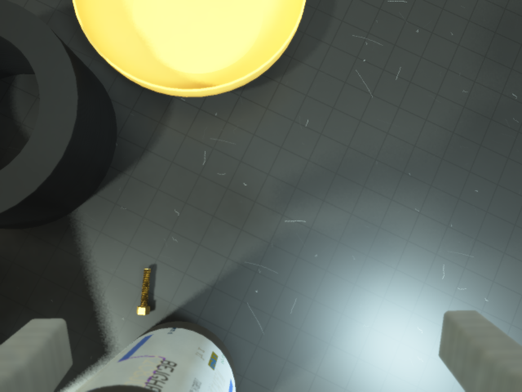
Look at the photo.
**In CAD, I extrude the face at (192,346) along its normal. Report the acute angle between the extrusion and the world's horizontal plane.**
0°

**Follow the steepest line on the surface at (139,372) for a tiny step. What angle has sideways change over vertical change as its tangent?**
0°

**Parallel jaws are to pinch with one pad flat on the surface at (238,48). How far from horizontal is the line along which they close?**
90°

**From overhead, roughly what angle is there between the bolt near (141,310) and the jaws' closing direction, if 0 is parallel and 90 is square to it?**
86°

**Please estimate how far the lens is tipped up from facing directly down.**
7°

